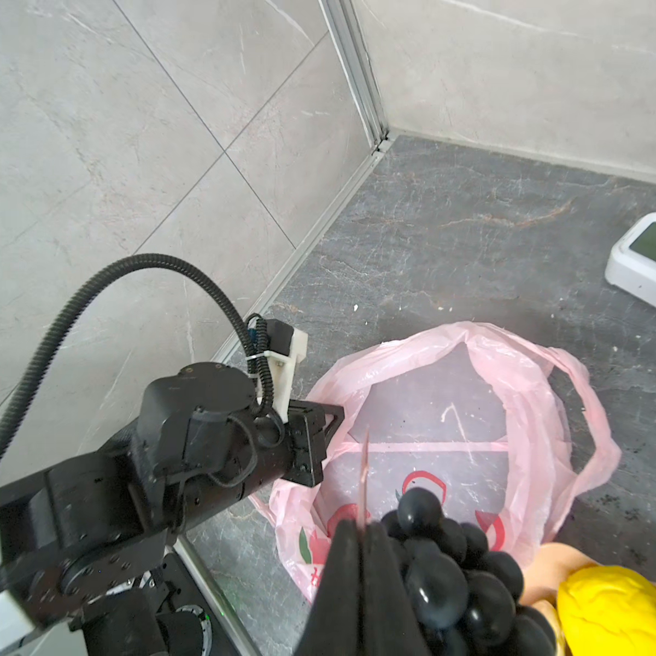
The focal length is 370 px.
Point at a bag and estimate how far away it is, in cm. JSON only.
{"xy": [454, 404], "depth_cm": 44.7}
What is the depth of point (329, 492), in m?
0.450
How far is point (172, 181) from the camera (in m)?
0.525
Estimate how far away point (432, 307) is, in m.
0.516
